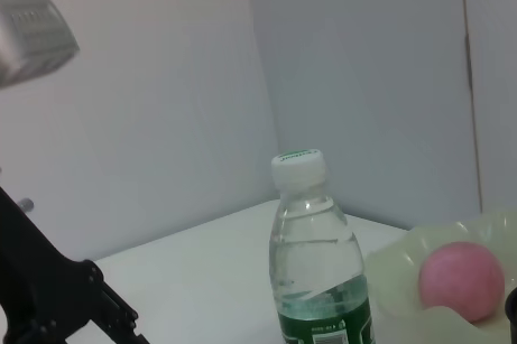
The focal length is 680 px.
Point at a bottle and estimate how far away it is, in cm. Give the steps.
Pixel: (319, 285)
Endpoints: (274, 297), (366, 281)
Span in pixels = sqrt((366 - 274)^2 + (297 - 281)^2) = 93 px
Actual span ≈ 5.8 cm
Distance from the camera = focal length * actual span / span in pixels = 680 * 5.8 / 93 = 42.4 cm
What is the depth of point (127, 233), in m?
0.897
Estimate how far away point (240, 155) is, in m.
0.958
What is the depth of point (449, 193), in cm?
68.7
